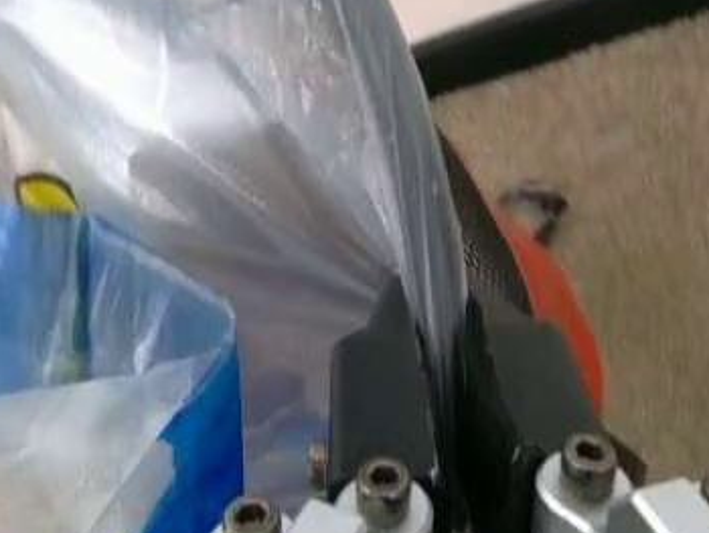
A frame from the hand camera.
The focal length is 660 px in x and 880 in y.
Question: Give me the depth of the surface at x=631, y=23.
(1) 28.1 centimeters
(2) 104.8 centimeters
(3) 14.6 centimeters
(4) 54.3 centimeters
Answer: (4) 54.3 centimeters

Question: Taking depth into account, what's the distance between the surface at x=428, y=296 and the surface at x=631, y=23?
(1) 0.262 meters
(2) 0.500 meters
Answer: (2) 0.500 meters

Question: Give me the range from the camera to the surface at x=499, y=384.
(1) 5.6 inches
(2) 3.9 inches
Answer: (2) 3.9 inches

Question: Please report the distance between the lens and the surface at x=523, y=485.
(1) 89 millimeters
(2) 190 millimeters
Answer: (1) 89 millimeters

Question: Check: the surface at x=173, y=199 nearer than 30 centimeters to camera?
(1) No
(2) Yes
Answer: (2) Yes

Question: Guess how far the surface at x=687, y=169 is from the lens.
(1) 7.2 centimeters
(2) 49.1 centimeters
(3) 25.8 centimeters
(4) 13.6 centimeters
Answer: (2) 49.1 centimeters

